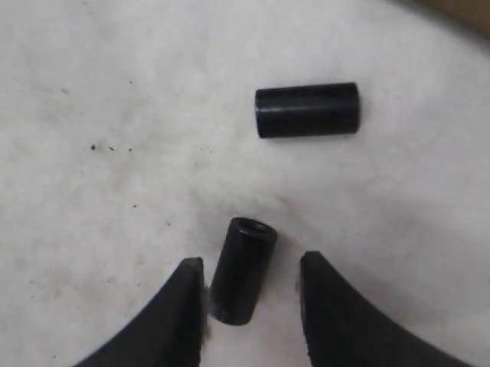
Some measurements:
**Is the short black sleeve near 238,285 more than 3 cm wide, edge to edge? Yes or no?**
no

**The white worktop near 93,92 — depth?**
Around 13.5 cm.

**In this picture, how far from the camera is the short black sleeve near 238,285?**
About 12.7 cm from the camera.

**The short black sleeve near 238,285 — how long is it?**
3.6 cm, roughly.

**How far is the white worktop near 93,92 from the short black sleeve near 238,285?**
8.5 cm or so.

